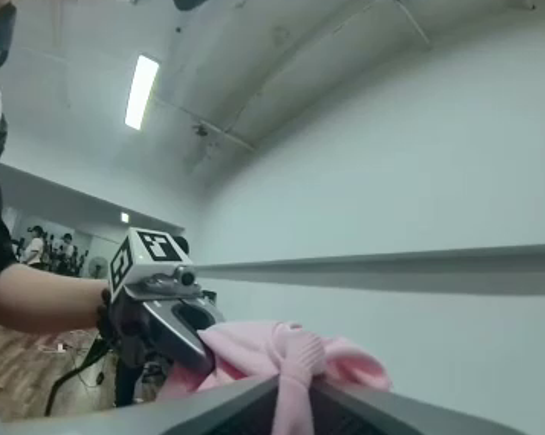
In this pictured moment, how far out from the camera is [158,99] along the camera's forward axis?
2.72 m

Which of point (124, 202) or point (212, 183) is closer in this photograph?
point (124, 202)

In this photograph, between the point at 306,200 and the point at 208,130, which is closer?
the point at 306,200

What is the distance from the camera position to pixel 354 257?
1.16 metres

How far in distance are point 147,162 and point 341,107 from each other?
3448 millimetres

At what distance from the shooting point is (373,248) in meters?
1.06

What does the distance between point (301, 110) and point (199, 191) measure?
2549mm

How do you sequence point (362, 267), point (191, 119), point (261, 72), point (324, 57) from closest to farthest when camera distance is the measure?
point (362, 267) → point (324, 57) → point (261, 72) → point (191, 119)

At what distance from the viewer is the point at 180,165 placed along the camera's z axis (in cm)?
418.0

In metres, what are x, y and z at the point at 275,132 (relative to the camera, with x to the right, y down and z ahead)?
(0.025, -1.044, 2.812)

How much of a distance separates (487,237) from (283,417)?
97.2 cm

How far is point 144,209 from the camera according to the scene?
3840 millimetres

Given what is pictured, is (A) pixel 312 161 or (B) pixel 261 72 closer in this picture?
(A) pixel 312 161

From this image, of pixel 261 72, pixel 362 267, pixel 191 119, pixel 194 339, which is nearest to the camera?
pixel 194 339

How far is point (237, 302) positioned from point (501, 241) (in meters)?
2.22

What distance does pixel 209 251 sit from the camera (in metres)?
3.13

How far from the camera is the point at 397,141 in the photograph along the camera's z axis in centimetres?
120.3

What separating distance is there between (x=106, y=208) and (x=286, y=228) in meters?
4.03

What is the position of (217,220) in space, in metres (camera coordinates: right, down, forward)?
(-0.788, 0.033, 3.318)

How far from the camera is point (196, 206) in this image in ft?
13.96

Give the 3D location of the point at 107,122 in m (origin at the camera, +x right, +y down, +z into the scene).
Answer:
(-2.522, -1.527, 3.200)

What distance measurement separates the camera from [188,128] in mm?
3256

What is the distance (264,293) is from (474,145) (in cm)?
180.1
